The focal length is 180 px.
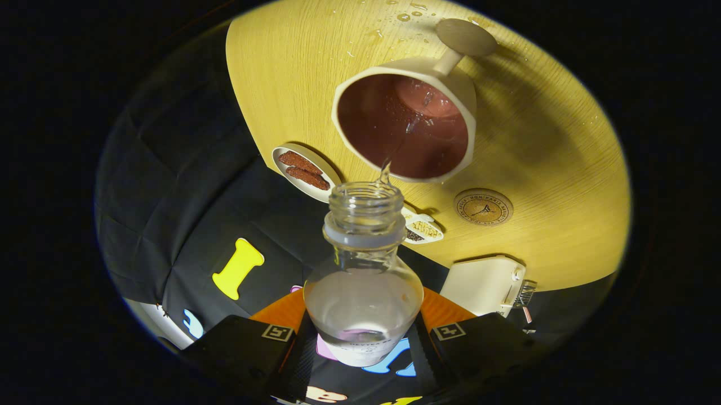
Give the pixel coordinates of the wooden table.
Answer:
(552, 169)

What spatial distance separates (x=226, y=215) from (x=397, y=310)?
88.6cm

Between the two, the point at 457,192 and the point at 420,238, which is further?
the point at 420,238

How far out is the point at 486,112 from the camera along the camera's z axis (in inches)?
5.12

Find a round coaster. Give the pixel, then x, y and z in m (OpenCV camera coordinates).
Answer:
[483,207], at (0.189, -0.005, 0.249)

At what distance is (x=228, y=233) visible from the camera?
64.6cm

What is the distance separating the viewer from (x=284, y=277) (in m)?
0.592

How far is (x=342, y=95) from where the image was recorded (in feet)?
0.258

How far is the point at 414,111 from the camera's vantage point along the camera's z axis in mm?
155

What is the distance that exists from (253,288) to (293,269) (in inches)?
8.15

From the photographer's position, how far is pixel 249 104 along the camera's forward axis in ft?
0.978

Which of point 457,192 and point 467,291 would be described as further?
point 467,291

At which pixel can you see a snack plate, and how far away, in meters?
(304, 171), 0.447 meters

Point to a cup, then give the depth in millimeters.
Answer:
[407, 121], 149 millimeters

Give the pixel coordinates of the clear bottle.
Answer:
(363, 275)

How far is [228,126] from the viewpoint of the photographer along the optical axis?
1.956ft

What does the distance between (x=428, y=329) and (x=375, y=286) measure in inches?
1.60

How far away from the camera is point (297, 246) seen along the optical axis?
642mm

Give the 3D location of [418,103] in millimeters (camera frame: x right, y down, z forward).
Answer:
(54, -120, 147)

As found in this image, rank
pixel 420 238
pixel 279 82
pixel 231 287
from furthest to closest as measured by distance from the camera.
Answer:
pixel 231 287 > pixel 420 238 > pixel 279 82

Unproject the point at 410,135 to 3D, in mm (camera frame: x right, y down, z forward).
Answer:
(39, -73, 143)

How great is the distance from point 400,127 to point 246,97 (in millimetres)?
383
